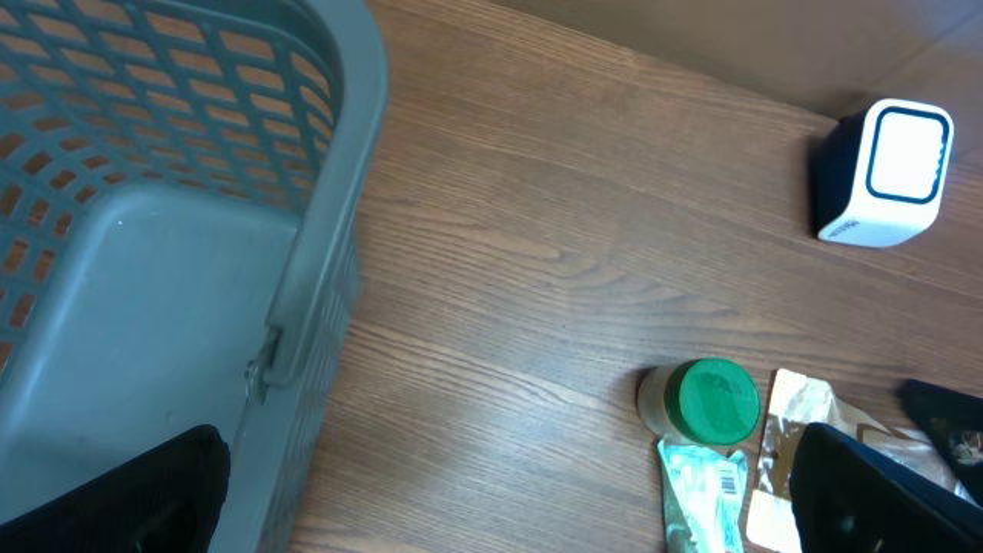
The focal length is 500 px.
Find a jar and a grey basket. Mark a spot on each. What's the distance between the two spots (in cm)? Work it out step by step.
Jar: at (698, 394), depth ≈ 37.5 cm
Grey basket: at (200, 269), depth ≈ 41.4 cm
Gap across the image ≈ 41.0 cm
Depth gap = 41.4 - 37.5 = 3.9 cm
Total distance = √(gap across the image² + depth gap²) = √(41.0² + 3.9²) = 41.2 cm
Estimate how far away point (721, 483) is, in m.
0.418
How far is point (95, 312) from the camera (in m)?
0.397
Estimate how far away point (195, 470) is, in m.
0.079
